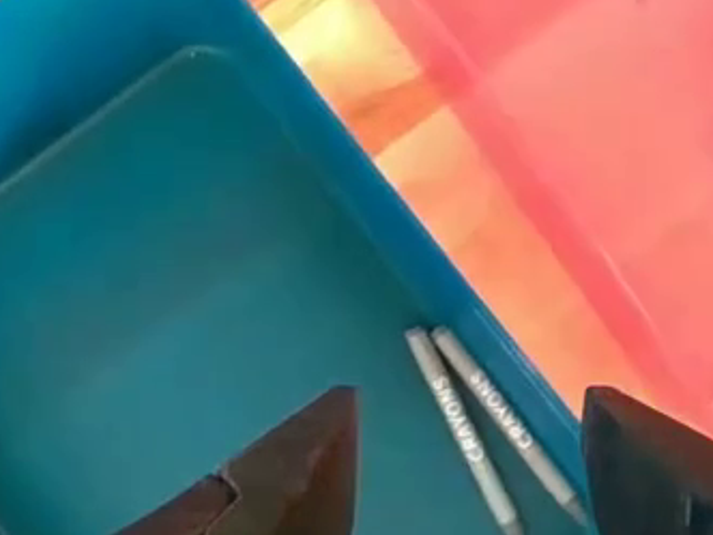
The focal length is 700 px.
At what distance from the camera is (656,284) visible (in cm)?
24.8

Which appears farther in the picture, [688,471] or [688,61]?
[688,61]

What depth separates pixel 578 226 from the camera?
251mm

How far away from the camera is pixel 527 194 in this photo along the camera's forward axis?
0.833 ft

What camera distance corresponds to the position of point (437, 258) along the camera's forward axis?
7.68 inches

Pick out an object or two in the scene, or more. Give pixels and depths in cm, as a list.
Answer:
- blue bin [50, 316]: 26.0 cm
- pink bin [630, 250]: 24.9 cm

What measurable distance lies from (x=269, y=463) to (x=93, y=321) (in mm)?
200

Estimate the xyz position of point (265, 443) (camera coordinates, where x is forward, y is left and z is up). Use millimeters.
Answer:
(83, 11, -21)

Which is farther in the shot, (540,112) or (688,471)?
(540,112)

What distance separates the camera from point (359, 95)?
0.263m

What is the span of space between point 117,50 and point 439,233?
0.127 m

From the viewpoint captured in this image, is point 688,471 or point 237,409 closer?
point 688,471

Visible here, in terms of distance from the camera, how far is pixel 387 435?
24.8cm

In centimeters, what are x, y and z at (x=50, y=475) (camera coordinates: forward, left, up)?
(25.4, 10.8, -7.4)

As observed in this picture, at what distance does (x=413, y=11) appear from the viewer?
0.262 m

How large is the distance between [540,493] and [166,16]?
210mm

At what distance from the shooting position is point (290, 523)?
6.6cm

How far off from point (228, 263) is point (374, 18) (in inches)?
4.19
